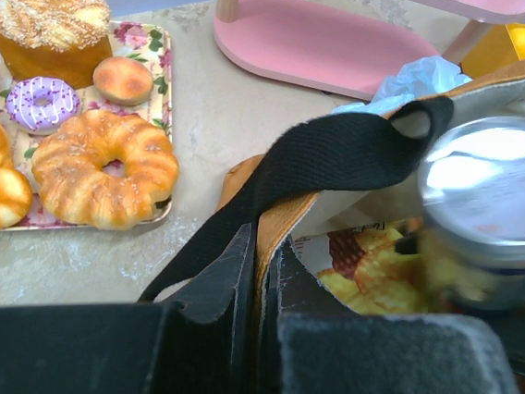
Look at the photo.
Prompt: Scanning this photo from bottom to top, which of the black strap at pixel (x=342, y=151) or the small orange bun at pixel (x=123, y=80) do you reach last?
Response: the small orange bun

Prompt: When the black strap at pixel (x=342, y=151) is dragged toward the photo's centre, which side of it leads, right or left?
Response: left

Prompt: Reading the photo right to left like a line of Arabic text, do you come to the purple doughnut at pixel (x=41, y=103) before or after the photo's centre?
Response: after

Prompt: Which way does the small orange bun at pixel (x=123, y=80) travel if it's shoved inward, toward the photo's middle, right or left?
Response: right

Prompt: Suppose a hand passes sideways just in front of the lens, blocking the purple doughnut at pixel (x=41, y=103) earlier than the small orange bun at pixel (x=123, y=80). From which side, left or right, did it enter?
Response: left

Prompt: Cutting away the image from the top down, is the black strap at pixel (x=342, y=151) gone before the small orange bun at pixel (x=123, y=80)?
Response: no

